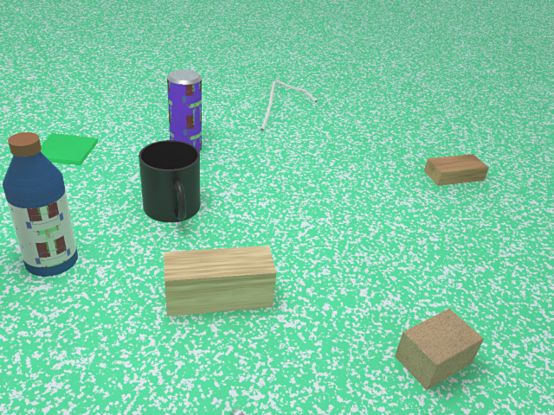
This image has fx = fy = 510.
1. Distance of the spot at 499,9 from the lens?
186.2 cm.
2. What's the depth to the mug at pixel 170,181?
Roughly 67.3 cm.
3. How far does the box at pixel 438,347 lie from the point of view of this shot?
The depth is 51.9 cm.
